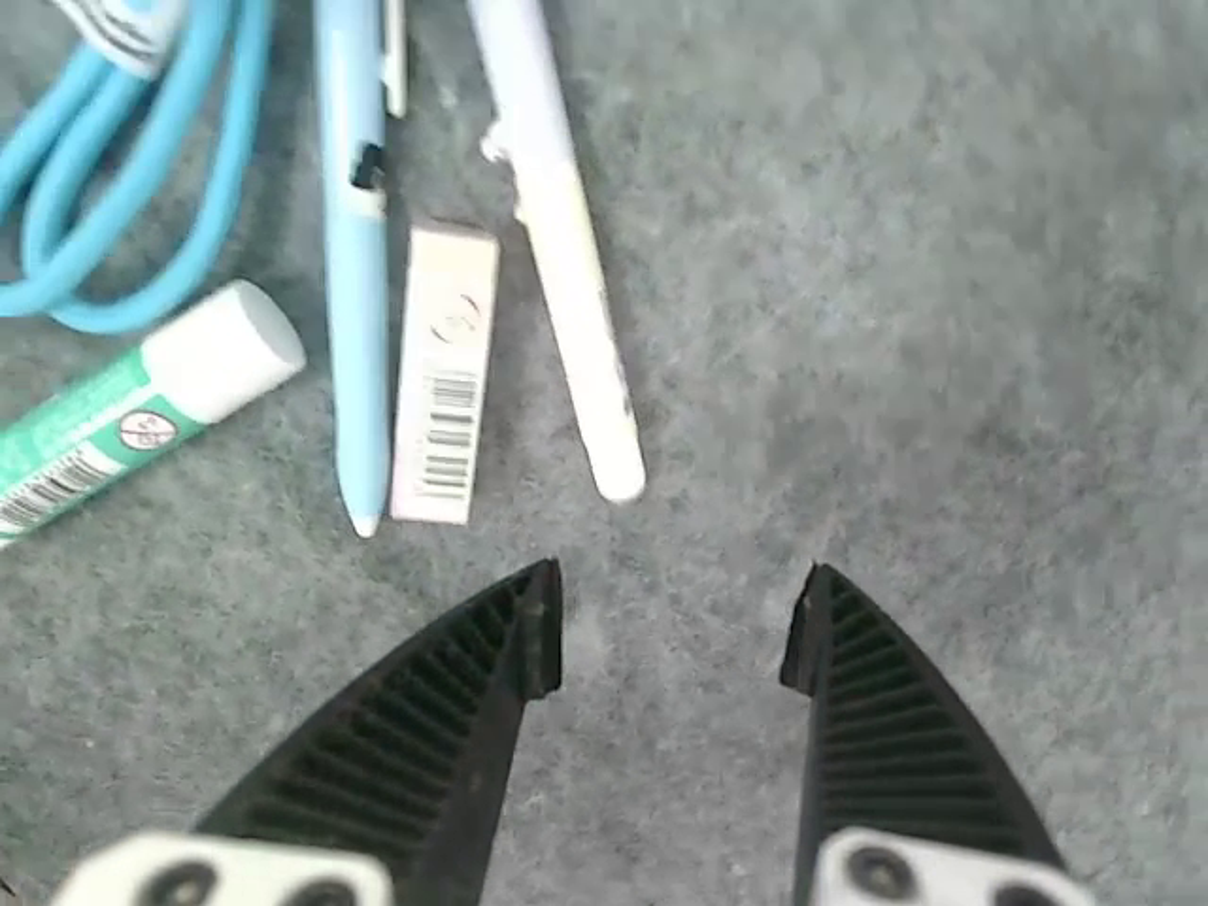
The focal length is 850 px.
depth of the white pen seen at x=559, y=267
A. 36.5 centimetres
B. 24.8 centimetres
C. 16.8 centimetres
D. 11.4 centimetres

C

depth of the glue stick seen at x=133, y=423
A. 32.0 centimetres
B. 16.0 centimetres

B

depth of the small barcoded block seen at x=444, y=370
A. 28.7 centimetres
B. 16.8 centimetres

B

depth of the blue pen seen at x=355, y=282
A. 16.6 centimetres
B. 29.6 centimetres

A

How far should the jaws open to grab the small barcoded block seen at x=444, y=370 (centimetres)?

1.6 centimetres.

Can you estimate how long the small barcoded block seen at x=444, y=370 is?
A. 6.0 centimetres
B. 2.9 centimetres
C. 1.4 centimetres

A

